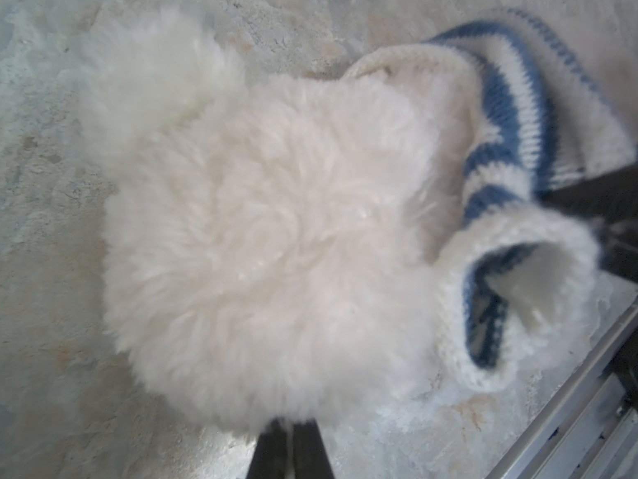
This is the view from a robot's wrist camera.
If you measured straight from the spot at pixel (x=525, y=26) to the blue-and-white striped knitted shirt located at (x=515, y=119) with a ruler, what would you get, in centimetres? 4.1 centimetres
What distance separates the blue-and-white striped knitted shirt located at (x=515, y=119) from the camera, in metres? 0.087 metres
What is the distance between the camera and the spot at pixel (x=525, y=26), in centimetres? 10.4 centimetres
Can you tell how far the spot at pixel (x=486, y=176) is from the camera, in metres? 0.076 metres
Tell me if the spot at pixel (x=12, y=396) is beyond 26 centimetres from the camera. No
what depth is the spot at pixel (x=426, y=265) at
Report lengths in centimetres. 7.3 centimetres
